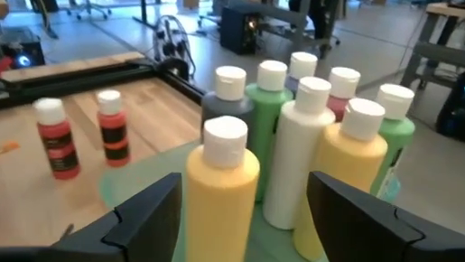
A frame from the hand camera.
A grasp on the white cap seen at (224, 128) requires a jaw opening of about 1.0 inches.
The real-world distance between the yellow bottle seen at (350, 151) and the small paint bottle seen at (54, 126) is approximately 12.0 inches.
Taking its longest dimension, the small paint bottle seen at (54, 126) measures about 4.1 inches.
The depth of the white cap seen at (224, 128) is 7.1 inches.
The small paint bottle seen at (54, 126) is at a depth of 12.9 inches.
